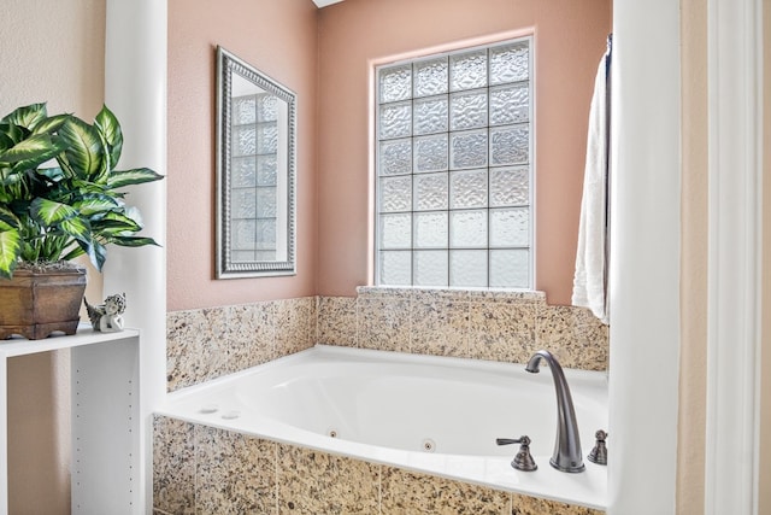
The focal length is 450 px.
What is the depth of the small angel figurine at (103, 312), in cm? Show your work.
Edges: (83, 304), (126, 304)
Actual size ≈ 12.9 cm
Size in pixels = 126 - 83 = 43 px
Distance from the camera = focal length * actual size / size in pixels = 450 * 12.9 / 43 = 135.0 cm
